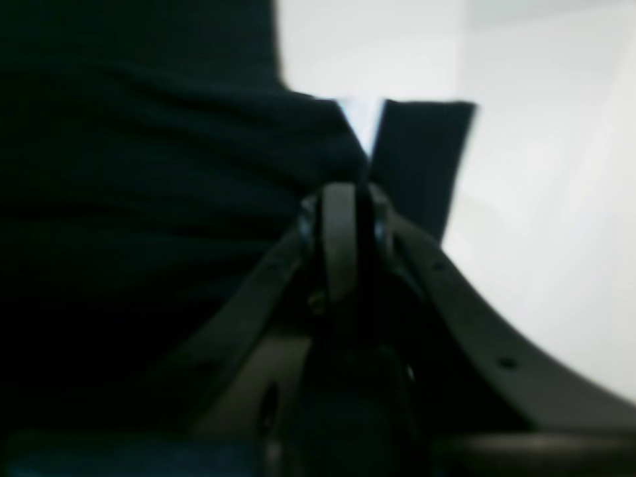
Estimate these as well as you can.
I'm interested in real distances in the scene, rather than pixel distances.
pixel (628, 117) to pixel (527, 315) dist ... 16.5 cm.
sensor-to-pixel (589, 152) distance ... 22.9 cm.
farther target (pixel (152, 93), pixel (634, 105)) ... Pixel (634, 105).
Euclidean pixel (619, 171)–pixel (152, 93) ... 28.8 cm.
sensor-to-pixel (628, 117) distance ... 23.5 cm.
